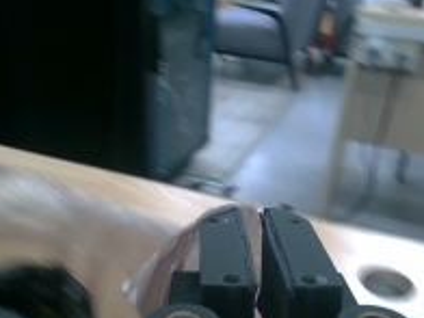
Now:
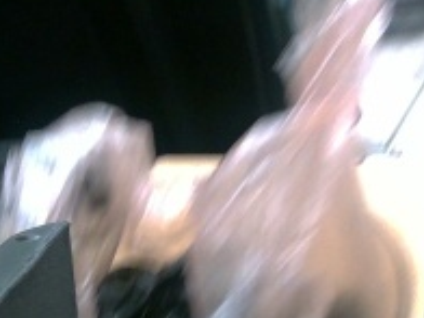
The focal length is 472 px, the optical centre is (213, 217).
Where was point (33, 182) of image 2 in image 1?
out of view
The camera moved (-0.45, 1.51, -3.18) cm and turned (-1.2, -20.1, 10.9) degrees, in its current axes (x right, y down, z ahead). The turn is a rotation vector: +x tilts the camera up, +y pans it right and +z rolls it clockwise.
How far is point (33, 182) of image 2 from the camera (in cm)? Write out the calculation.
Same point in image 1: out of view, so can't triangulate
Depth ≈ 15.3 cm
